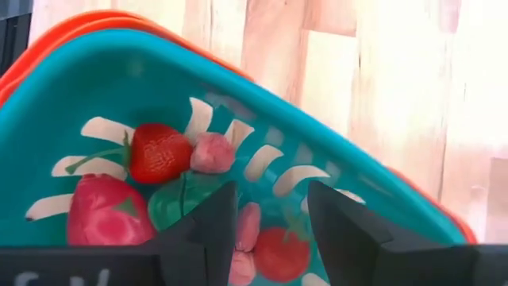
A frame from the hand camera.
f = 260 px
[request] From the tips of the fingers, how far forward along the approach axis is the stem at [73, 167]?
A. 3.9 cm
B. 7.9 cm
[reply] A.
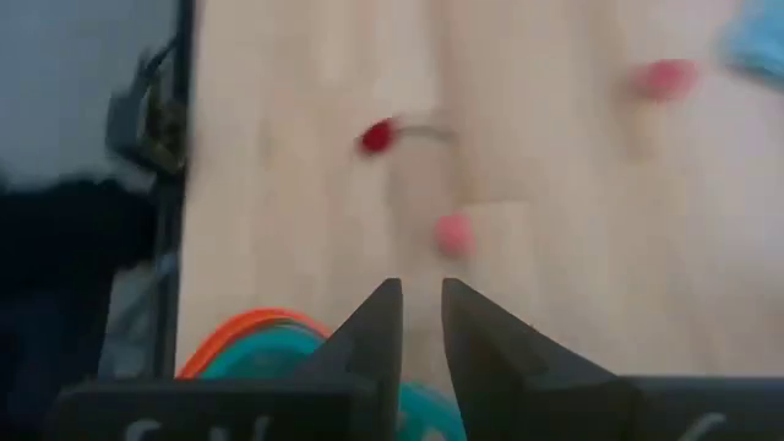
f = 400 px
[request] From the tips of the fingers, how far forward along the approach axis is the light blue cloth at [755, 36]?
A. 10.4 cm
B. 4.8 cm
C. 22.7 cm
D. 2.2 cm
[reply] C.
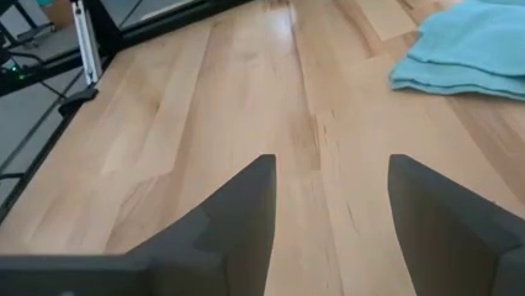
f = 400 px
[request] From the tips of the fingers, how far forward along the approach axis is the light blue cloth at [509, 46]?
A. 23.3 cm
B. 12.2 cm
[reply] A.
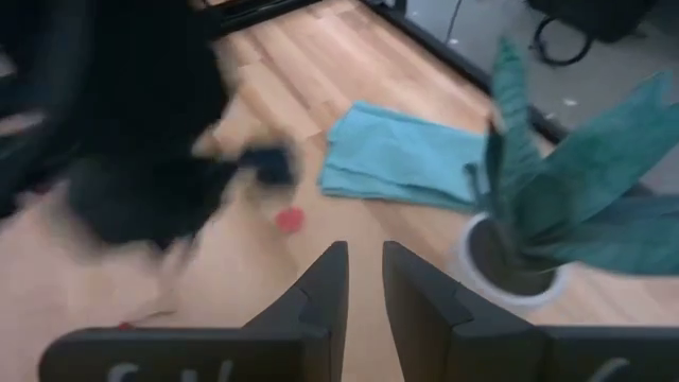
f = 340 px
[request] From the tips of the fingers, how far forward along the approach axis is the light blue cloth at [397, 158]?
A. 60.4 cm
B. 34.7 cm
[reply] B.
